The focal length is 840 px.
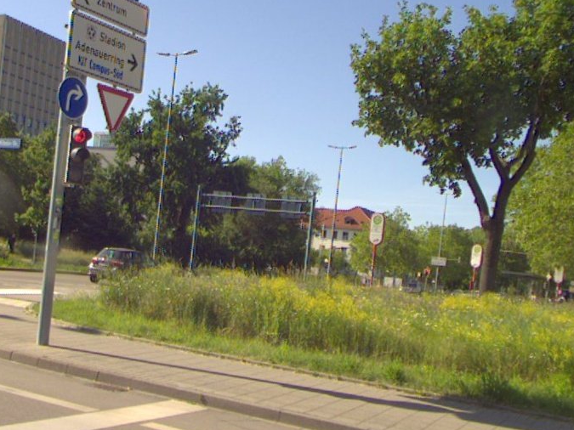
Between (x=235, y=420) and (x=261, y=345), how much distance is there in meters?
4.80

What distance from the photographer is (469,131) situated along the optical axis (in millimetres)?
26118

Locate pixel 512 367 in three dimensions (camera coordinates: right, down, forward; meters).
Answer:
(3.31, 2.21, 13.05)

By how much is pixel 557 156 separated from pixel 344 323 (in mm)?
41280

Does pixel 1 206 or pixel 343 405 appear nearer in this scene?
pixel 343 405

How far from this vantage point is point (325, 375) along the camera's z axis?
12222mm

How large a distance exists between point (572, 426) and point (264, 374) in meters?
3.98

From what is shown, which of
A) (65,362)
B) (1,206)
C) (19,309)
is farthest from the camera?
(1,206)

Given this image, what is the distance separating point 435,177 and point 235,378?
16506 mm

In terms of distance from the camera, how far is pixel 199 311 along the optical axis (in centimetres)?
1529

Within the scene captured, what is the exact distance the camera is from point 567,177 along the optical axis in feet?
164

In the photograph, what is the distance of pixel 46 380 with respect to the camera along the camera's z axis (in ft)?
32.1

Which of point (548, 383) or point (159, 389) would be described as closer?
point (159, 389)

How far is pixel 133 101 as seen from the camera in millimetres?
12770

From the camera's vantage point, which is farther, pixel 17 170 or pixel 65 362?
pixel 17 170

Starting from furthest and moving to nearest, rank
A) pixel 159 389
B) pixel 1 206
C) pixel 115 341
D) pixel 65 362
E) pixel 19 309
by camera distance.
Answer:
pixel 1 206
pixel 19 309
pixel 115 341
pixel 65 362
pixel 159 389

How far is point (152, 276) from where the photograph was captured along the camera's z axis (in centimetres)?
1637

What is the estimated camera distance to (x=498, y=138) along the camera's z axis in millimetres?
28272

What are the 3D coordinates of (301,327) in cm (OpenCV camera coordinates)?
(23, 185, 1440)

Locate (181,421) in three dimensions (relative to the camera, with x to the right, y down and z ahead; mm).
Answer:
(-1082, 2051, 8511)

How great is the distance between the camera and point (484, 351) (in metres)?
13.3

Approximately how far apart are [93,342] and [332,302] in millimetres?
4508

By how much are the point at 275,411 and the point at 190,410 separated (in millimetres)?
969
